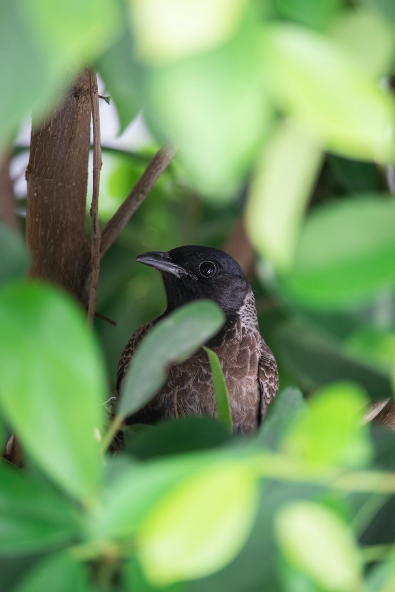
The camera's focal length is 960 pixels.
- Depth reading at the dark green leaf located at x=168, y=350? Measure in mm.
- 374mm
- what length is the dark green leaf located at x=168, y=350
Measure in mm.
- 56mm
- Give your best guess for how wide the green leaf located at x=212, y=111 is. Measure in mm.
- 39mm
- What distance separates the green leaf located at x=212, y=111 from the camera? Measure in mm.
- 296mm
- Distance, the green leaf located at x=212, y=111 to the dark green leaf located at x=168, y=350? Measure in mm.
- 111mm
